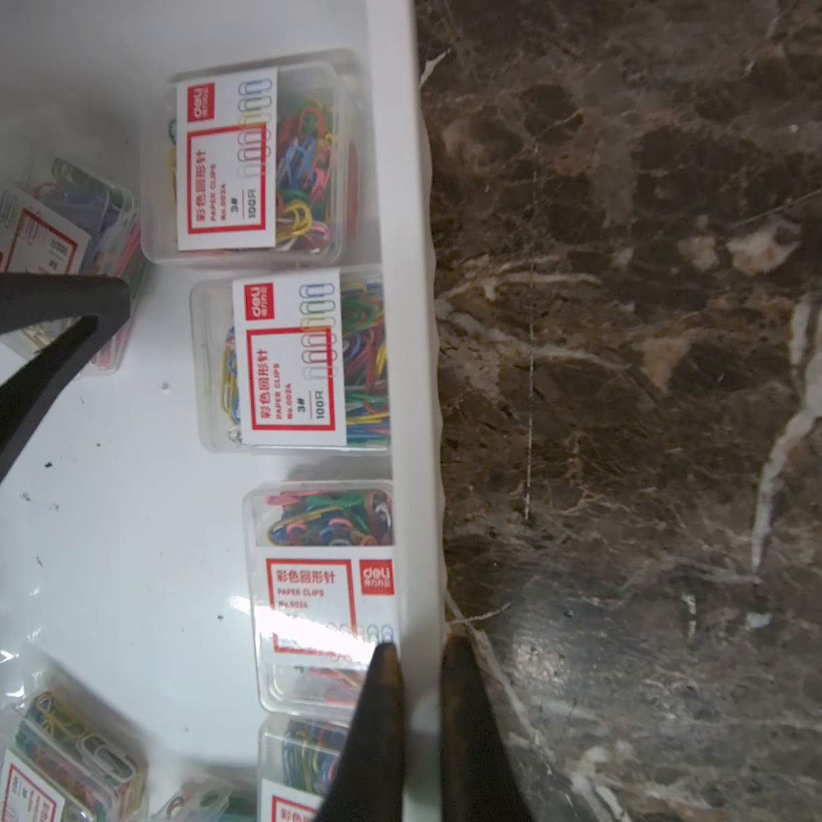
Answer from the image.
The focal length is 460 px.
Gripper yanks the label at pixel <226, 104> sideways, camera view: which way does it go, left or right? -> Right
Is nudging the label at pixel <226, 104> to the left in the camera frame the way to close the gap between it and the gripper? -> No
